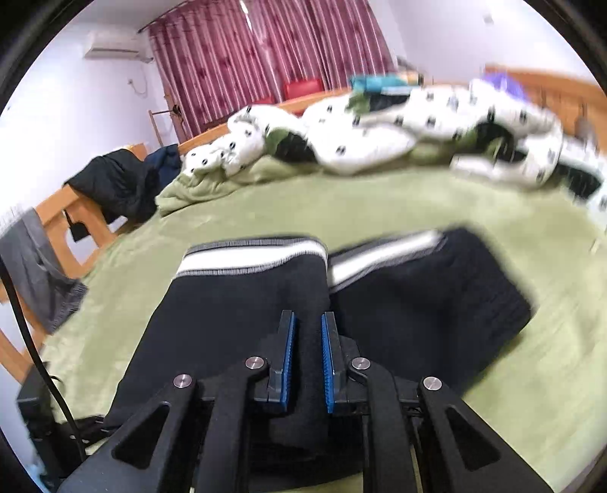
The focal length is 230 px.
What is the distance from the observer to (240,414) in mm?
52

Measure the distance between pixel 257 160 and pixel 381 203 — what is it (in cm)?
47.3

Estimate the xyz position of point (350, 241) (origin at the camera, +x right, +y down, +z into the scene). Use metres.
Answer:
(0.068, -0.027, 0.364)

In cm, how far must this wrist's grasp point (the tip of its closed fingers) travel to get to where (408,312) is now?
11.1

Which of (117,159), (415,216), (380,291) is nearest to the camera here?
(380,291)

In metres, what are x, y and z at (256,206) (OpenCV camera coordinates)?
(-0.134, -0.138, 0.595)

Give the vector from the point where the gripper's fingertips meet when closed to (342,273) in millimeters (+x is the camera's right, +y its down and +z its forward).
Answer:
(38, -20, 134)

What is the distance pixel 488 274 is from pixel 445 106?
53.4cm

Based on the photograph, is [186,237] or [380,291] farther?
[186,237]

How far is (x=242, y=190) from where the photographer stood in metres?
0.75

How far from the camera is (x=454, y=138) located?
45.5 cm

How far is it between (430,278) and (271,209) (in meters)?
0.43

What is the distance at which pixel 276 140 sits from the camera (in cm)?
66.2

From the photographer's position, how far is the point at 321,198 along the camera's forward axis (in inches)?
20.63

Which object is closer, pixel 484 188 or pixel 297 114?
pixel 484 188

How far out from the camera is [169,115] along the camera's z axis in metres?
1.96

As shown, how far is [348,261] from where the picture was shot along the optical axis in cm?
27.1

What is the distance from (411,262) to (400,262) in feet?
0.04

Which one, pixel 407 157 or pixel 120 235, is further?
pixel 120 235

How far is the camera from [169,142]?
2103mm

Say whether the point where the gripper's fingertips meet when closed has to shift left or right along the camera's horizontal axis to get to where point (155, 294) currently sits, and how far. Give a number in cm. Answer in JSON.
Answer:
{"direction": "left", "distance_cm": 30.4}

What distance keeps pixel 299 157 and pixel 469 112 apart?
0.51m

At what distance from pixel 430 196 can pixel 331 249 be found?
0.817ft

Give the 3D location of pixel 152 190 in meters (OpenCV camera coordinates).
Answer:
(-0.767, -0.336, 0.940)

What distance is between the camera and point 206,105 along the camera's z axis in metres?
1.88

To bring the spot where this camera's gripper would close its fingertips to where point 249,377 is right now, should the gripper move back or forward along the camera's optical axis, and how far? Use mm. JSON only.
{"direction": "back", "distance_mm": 61}

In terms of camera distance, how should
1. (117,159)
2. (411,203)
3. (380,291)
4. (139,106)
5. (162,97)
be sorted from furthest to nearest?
(162,97), (139,106), (117,159), (411,203), (380,291)
